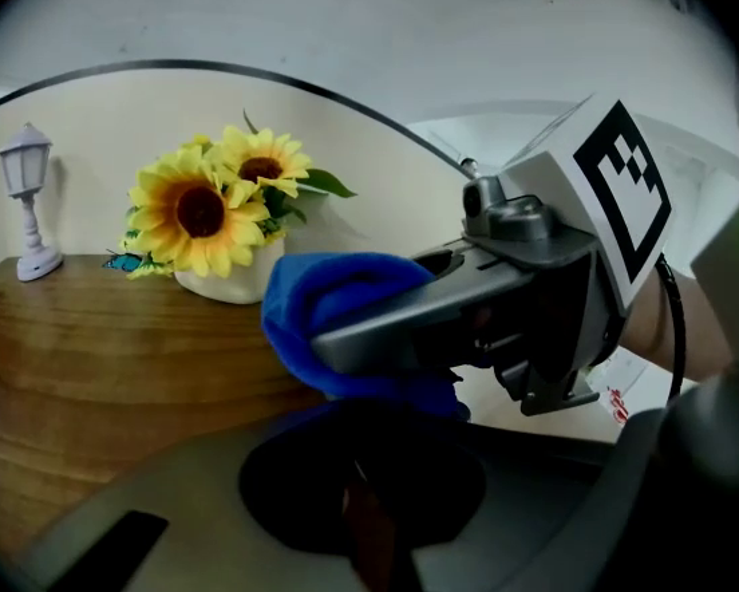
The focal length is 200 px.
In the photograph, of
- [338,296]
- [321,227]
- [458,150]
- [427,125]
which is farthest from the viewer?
[458,150]

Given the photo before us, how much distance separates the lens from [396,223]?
380 mm

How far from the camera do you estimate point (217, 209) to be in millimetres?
116

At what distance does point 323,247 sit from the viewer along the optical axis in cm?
33.3

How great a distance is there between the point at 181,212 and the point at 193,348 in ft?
0.344

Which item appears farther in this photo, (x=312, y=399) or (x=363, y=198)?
(x=363, y=198)

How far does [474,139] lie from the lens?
115.12 inches

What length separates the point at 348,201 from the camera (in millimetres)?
314

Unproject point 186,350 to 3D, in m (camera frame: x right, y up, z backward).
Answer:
(-0.141, -0.042, -0.119)

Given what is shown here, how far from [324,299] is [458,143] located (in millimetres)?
4227

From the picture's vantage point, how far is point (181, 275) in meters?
0.164

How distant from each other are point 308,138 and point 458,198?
34.3cm

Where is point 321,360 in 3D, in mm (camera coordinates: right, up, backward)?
(-28, -38, -113)

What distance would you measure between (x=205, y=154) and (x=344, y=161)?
22.8 centimetres

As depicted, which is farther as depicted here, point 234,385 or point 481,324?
point 234,385

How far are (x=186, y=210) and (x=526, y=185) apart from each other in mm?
226

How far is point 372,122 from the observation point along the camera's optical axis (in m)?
0.264

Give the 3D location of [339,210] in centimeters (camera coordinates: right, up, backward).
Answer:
(-4.8, 14.0, -31.5)

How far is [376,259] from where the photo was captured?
0.111 m

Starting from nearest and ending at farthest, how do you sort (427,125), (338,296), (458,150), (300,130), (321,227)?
(338,296)
(300,130)
(321,227)
(427,125)
(458,150)

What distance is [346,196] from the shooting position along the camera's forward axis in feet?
0.802

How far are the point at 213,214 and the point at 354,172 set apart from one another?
0.788ft
